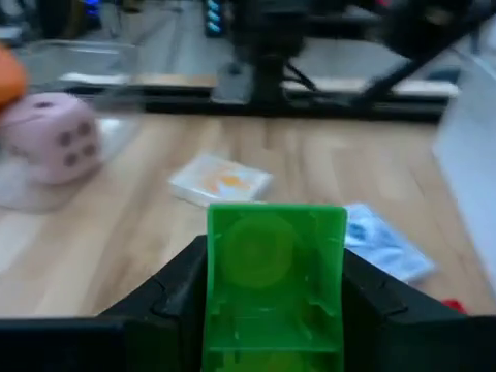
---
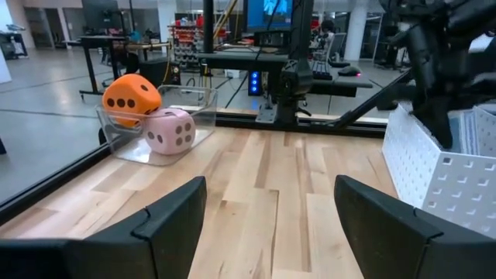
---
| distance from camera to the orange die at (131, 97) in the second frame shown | 47.8 cm |
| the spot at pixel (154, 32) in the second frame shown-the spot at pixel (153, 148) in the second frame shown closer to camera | The spot at pixel (153, 148) in the second frame shown |
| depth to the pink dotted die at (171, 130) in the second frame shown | 50.2 cm |
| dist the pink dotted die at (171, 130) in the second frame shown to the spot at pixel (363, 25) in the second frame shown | 436.4 cm |
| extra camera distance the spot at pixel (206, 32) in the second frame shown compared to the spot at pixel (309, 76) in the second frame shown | 56.5 cm |
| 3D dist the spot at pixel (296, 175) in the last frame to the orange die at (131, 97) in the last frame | 34.5 cm |
